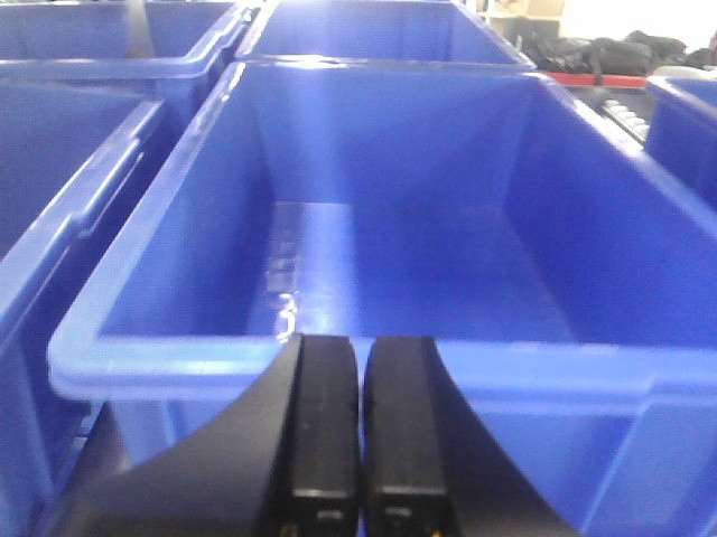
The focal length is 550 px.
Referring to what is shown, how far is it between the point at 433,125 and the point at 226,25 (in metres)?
0.27

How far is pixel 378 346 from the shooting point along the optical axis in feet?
0.35

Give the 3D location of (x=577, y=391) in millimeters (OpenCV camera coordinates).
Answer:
(93, 59, 223)

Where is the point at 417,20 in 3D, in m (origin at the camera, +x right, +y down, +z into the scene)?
(0.133, -0.412, 1.029)

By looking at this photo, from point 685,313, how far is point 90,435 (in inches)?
15.37

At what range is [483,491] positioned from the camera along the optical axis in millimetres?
69

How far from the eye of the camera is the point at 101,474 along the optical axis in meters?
0.35

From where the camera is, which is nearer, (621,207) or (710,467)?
(710,467)

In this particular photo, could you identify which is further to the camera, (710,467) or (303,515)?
(710,467)

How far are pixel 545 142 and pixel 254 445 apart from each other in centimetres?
56.5

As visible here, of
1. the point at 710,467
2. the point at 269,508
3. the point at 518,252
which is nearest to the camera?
the point at 269,508

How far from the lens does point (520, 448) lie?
0.26 meters

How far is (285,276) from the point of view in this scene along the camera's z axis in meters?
0.55

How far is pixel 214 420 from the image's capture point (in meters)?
0.08

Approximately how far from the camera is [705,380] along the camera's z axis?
0.730 ft

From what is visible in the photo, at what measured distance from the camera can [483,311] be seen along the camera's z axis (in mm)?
518

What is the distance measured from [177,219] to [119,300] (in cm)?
9.9

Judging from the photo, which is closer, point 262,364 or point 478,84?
point 262,364

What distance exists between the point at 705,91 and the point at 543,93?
0.691 ft

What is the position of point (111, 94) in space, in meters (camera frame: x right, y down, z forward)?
(-0.213, -0.136, 0.509)

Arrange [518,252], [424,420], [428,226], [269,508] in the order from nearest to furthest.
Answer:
[269,508] < [424,420] < [518,252] < [428,226]

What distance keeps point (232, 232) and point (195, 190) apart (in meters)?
0.13

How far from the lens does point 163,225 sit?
319mm
